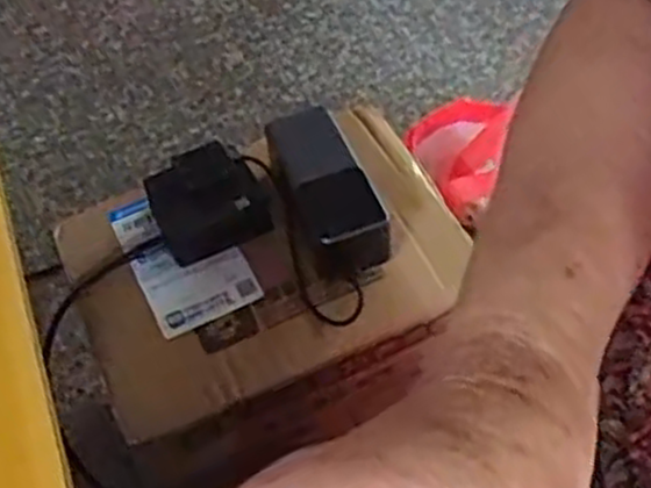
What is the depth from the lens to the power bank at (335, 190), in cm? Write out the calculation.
Edge pixels: (298, 112), (363, 271)
Actual span across the line of sight ≈ 12.3 cm
Span in pixels = √((363 − 298)² + (271 − 112)²) = 172 px
Focal length ≈ 910 px
Depth = focal length × actual span / span in pixels = 910 × 12.3 / 172 = 65.1 cm
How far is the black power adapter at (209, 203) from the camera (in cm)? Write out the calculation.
Edge pixels: (161, 236), (267, 192)
Actual span across the line of sight ≈ 8.5 cm
Span in pixels = √((267 − 161)² + (236 − 192)²) = 115 px
Depth = focal length × actual span / span in pixels = 910 × 8.5 / 115 = 67.3 cm
